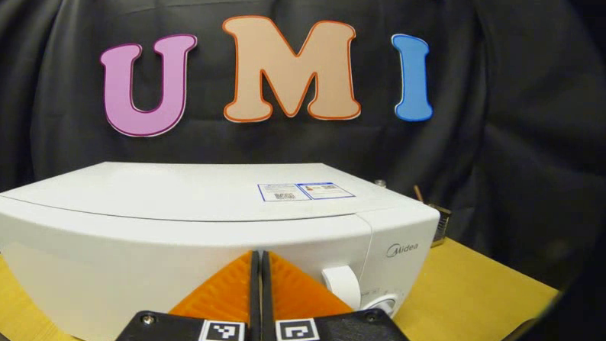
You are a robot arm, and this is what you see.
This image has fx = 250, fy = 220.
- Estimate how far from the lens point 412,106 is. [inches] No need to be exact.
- It's about 25 inches away.
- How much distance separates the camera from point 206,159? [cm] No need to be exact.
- Point 206,159 sits about 55 centimetres away.
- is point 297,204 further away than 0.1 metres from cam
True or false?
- true
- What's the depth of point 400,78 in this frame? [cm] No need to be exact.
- I'd estimate 61 centimetres.
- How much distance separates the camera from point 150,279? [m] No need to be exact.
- Roughly 0.12 metres.
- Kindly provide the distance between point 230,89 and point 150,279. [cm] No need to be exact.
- About 51 centimetres apart.
